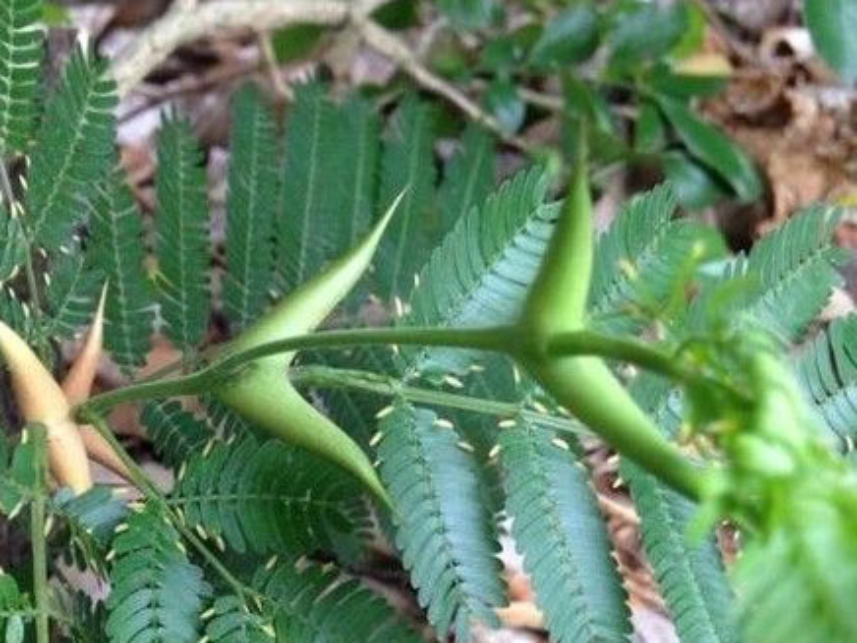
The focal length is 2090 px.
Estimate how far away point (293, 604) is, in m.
0.410
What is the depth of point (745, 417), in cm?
28.2
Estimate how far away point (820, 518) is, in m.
0.279
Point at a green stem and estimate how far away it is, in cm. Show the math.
Location: (521, 349)
Edge pixels: (97, 396), (734, 390)
Span in the image = √((734 - 97)² + (396 - 390)²) = 637 px
Real span ≈ 9.3 cm
Depth = focal length · real span / span in the image = 2090 · 9.3 / 637 = 30.5 cm
